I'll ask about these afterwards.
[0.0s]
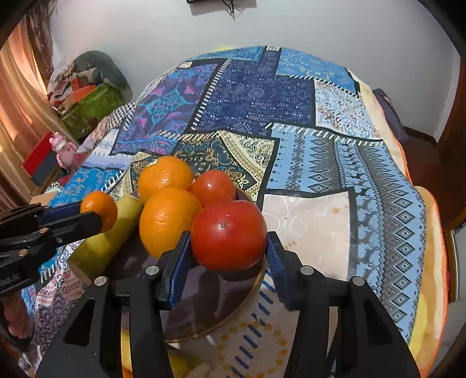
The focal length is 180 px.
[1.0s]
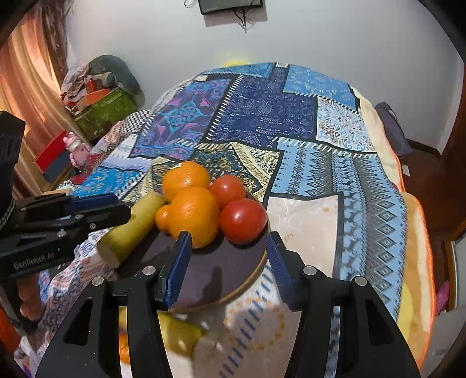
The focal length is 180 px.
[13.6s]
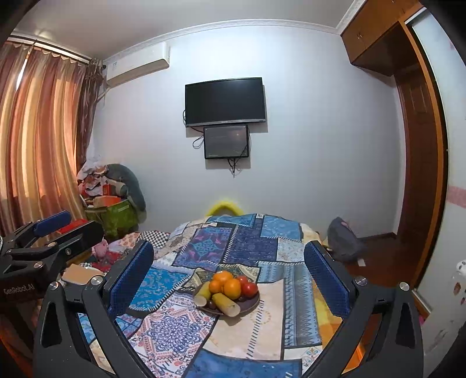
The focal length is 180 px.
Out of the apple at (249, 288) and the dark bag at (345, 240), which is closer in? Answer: The apple.
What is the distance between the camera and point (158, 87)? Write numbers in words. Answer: One hundred fifty-six centimetres.
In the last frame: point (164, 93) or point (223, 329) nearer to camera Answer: Point (223, 329).
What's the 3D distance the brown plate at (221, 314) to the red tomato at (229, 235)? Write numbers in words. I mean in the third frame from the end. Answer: Seven centimetres.
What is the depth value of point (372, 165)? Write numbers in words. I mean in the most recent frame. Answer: One hundred forty-three centimetres.
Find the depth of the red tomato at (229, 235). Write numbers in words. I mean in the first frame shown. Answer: Nine centimetres.
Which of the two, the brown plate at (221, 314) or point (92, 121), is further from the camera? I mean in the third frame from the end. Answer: Point (92, 121).
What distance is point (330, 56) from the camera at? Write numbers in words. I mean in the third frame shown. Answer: One hundred twenty-six centimetres.
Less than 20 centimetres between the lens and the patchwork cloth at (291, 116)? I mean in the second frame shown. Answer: No.
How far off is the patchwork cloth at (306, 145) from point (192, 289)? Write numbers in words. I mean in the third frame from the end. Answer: Twenty-three centimetres.
